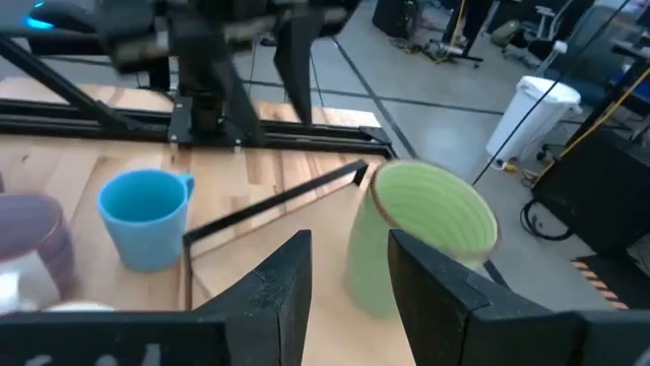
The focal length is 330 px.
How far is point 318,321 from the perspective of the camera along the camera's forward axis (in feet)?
0.813

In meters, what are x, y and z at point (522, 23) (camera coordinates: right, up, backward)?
(3.059, 2.466, -4.970)

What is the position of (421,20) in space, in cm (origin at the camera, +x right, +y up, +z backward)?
(141.0, 232.9, -462.5)

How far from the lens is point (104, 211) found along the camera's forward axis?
0.333 meters

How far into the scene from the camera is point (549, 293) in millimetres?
1715

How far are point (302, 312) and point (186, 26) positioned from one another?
0.205 metres

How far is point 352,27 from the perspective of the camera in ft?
15.255

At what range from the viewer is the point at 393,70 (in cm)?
373.2

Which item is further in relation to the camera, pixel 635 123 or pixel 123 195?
pixel 635 123

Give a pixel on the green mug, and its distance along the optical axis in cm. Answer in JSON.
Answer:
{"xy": [432, 201], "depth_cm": 25.5}

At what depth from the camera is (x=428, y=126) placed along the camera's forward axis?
113.53 inches

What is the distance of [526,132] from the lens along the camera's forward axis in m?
2.485

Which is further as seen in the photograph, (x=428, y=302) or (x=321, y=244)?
(x=321, y=244)

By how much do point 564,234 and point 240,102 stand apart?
2477mm

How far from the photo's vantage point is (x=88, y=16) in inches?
27.08

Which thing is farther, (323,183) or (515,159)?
(515,159)

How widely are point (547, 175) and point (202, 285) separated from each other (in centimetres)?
255.6

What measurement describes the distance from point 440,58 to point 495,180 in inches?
97.35
